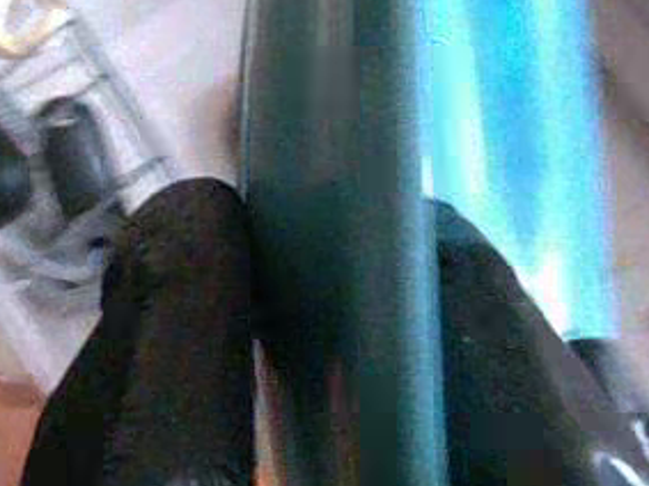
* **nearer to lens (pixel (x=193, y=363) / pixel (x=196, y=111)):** Pixel (x=193, y=363).
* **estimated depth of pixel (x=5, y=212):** 0.423 m.
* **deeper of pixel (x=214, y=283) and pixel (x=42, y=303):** Pixel (x=42, y=303).
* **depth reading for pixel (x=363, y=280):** 0.066 m.
